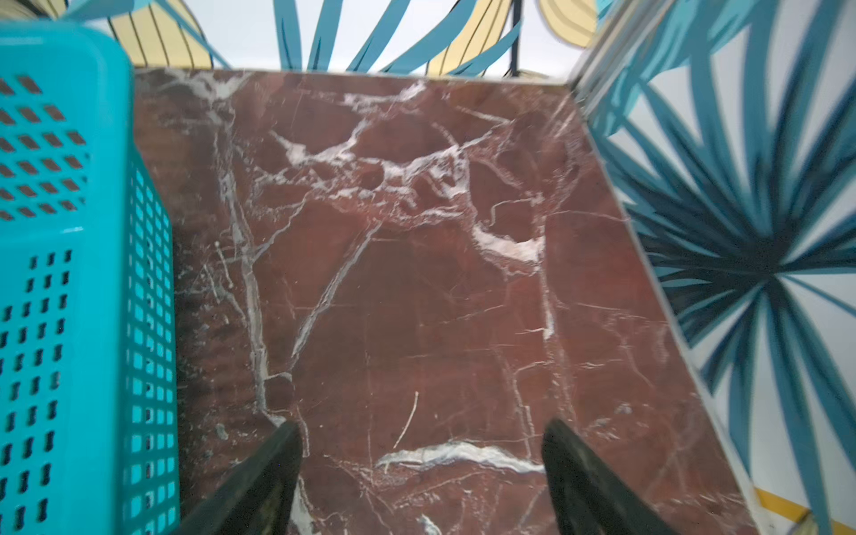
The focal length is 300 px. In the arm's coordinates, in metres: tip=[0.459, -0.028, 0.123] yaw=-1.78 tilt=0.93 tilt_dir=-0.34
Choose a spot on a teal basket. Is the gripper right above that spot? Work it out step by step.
Teal basket: pixel (87, 320)
Spot straight below the gripper: (394, 426)
Error right in the picture ≈ -0.111 m
Error up in the picture ≈ 0.030 m
Picture right, in the arm's axes = (cos(yaw), sin(yaw)) = (cos(-1.78), sin(-1.78)) = (-0.208, -0.978)
Picture up, in the arm's axes = (-sin(yaw), cos(yaw)) = (0.978, -0.208)
Move = error right · picture right + error up · picture up = -0.111 · (-0.208, -0.978) + 0.030 · (0.978, -0.208) = (0.052, 0.102) m
New position = tip + move = (0.459, -0.028) + (0.052, 0.102) = (0.511, 0.074) m
Length of the move = √(0.052² + 0.102²) = 0.114 m
Lined up (within 0.02 m)? 0.114 ≥ 0.02, so no
